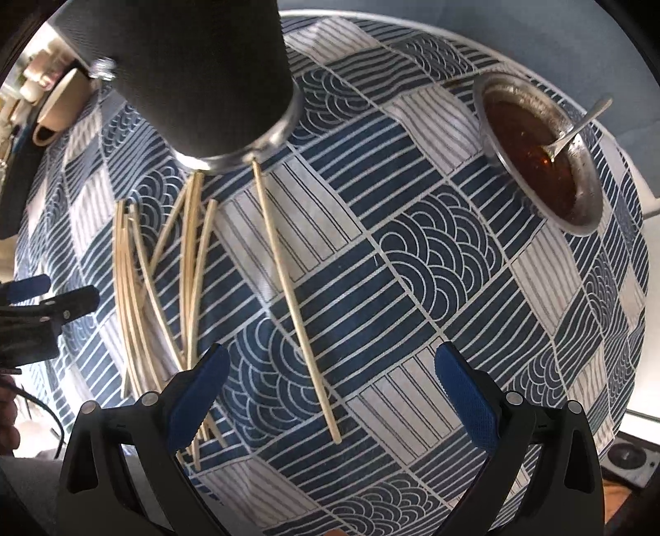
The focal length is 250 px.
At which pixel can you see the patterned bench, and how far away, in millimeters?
[433,256], 151 millimeters

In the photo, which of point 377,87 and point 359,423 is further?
point 377,87

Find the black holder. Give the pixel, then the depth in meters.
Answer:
[198, 74], 0.079 meters

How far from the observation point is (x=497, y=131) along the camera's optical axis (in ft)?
0.453

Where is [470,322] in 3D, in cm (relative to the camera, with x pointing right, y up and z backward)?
(9.3, -3.2, -14.7)

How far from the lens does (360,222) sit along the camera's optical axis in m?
0.154

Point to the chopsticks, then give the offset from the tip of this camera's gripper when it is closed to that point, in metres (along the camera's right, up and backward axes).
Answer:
(186, 256), offset (-0.097, 0.049, -0.022)

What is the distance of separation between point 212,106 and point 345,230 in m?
0.109

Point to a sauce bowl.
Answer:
[536,153]

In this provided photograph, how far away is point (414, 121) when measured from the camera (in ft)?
0.524

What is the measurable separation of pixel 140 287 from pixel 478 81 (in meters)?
0.296

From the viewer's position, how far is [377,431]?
0.468 feet

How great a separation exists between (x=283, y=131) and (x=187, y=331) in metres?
0.153

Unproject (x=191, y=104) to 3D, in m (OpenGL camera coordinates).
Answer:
(-0.072, 0.089, -0.096)

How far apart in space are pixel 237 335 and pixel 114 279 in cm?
12.7

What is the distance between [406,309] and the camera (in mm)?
149

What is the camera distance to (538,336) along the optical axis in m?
0.143

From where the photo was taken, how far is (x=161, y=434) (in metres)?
0.050

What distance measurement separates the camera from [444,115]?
161 millimetres

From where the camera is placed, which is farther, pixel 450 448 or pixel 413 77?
pixel 413 77
